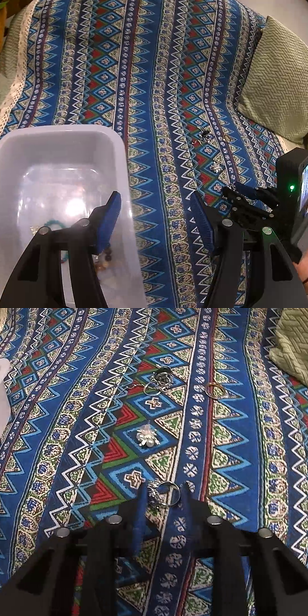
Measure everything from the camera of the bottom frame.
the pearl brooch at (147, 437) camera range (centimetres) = 14.4
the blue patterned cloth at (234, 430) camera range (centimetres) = 14.7
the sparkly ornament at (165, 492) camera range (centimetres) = 12.4
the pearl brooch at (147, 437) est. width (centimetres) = 1.7
